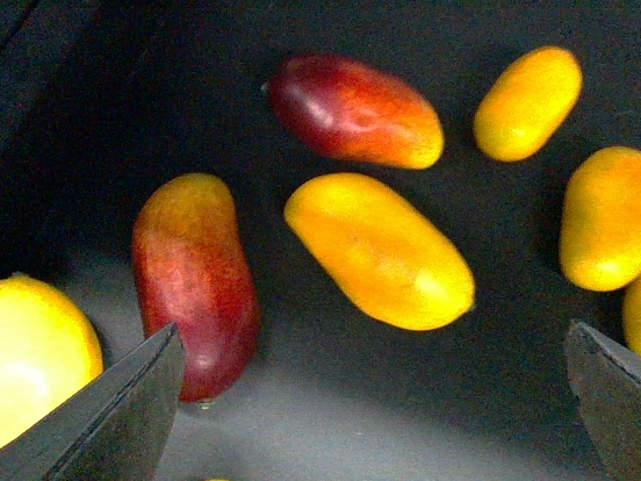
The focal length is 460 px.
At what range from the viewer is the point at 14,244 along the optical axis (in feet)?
0.809

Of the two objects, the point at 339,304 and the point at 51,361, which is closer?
the point at 51,361

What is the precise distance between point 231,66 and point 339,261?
0.538 ft

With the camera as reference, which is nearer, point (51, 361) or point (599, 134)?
point (51, 361)

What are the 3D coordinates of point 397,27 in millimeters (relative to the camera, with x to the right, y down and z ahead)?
(62, -172, 368)

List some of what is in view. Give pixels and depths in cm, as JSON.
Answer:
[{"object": "red-to-orange mango", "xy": [358, 108], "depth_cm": 27.2}, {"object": "dark red mango", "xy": [194, 284], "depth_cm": 22.5}]

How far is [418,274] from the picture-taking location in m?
0.248

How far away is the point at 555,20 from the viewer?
41.0 cm

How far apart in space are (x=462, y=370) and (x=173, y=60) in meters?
0.278

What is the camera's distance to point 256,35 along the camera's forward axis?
333 mm

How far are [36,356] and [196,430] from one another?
0.089 metres

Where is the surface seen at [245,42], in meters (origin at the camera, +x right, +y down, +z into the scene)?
(-0.054, -0.143, 0.329)

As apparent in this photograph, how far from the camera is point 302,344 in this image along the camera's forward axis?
0.895ft

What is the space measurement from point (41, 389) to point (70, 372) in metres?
0.012

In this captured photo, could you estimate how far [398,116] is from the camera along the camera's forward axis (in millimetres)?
277

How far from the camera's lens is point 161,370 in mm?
87

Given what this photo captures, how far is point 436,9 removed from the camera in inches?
15.11
